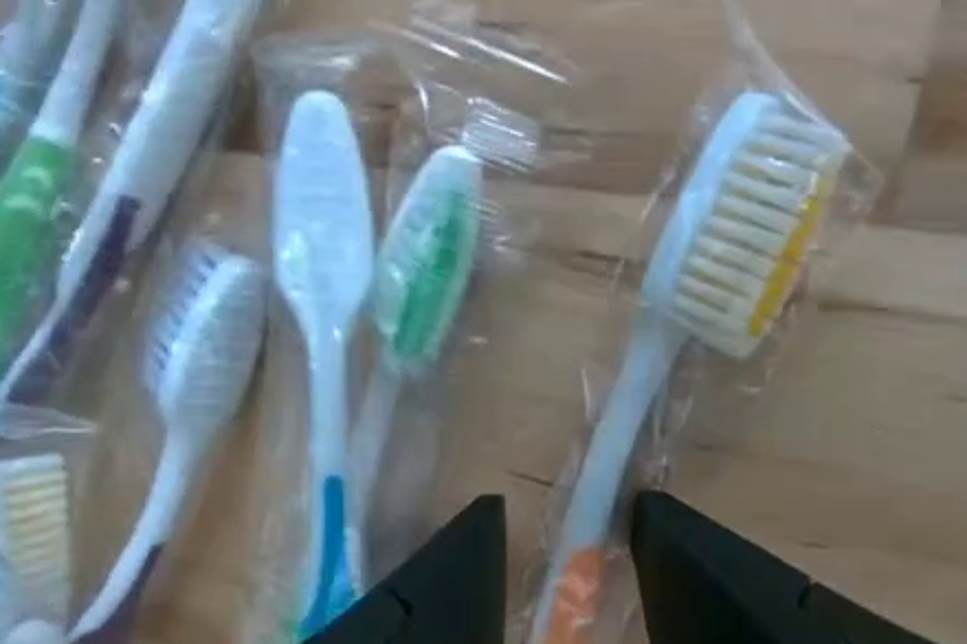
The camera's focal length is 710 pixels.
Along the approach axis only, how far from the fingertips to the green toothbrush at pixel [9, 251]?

3.2 centimetres

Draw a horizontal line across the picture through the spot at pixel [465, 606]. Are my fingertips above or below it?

Above

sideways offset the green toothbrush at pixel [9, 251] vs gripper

Left by 10.2 centimetres

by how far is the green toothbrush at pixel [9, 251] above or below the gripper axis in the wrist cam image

Up by 3.5 centimetres

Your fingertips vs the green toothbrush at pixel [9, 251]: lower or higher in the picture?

Lower

